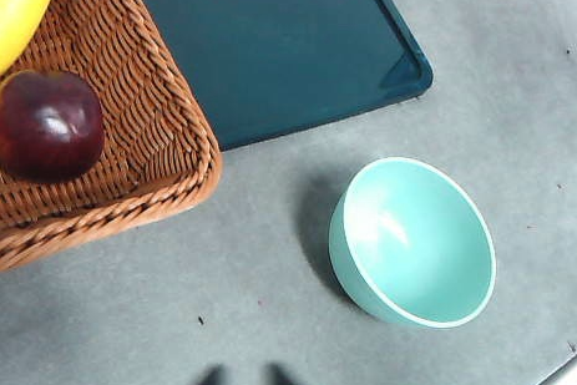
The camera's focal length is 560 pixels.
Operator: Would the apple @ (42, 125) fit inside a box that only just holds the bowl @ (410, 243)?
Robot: Yes.
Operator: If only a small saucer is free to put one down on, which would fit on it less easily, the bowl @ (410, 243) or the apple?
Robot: The bowl.
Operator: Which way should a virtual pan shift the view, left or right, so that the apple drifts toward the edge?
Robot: Right.
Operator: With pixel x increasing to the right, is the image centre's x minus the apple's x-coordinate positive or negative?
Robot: Positive.
